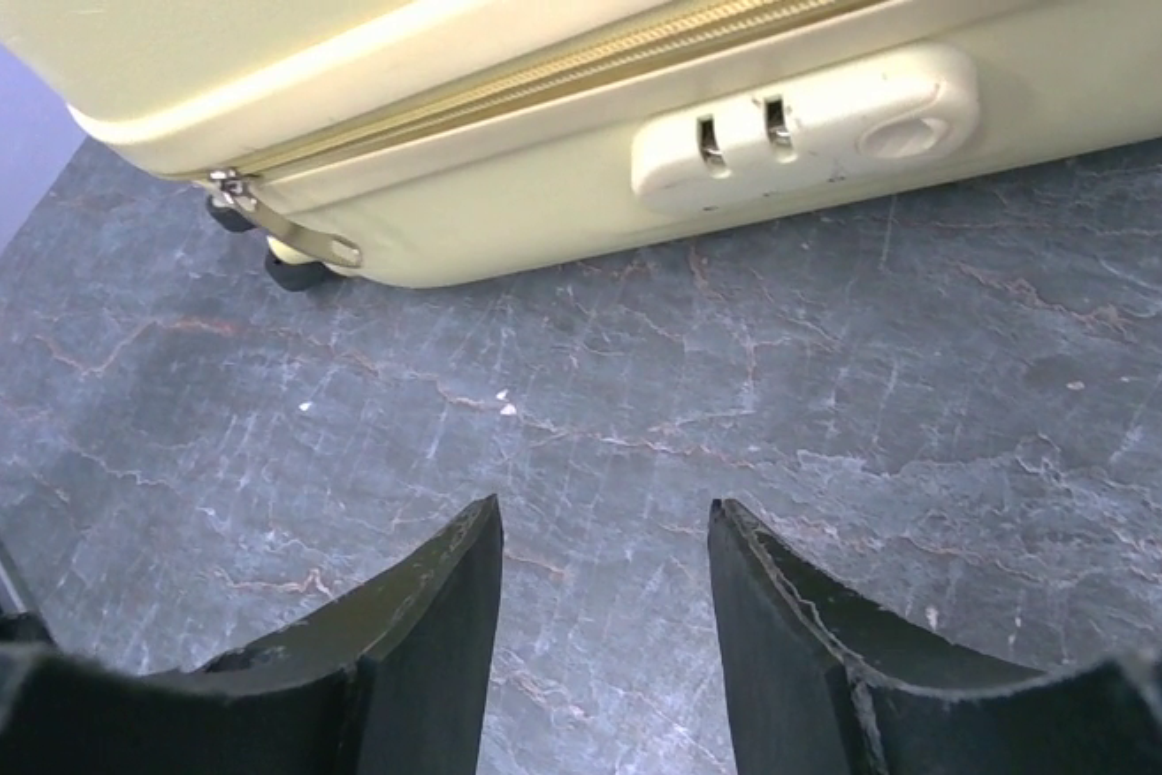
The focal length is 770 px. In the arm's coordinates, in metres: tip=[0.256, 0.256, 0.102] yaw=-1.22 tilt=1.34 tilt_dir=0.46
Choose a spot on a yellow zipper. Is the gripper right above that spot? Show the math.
Yellow zipper: at (685, 43)
Spot straight below the gripper: (738, 602)
Offset right in the picture ≈ 0.029 m (as if seen from straight overhead; perspective puts the point's pixel left of the landing spot)
Offset up in the picture ≈ 0.092 m
Picture right, in the arm's axes = (cos(yaw), sin(yaw)) = (cos(-1.22), sin(-1.22)) = (0.344, -0.939)
Picture up, in the arm's axes = (-sin(yaw), cos(yaw)) = (0.939, 0.344)
Move = offset right · picture right + offset up · picture up = 0.029 · (0.344, -0.939) + 0.092 · (0.939, 0.344) = (0.096, 0.004) m
Target = tip + move = (0.256, 0.256) + (0.096, 0.004) = (0.352, 0.260) m
Distance to move = √(0.096² + 0.004²) = 0.096 m
Lined up (within 0.02 m)? 0.096 ≥ 0.02, so no
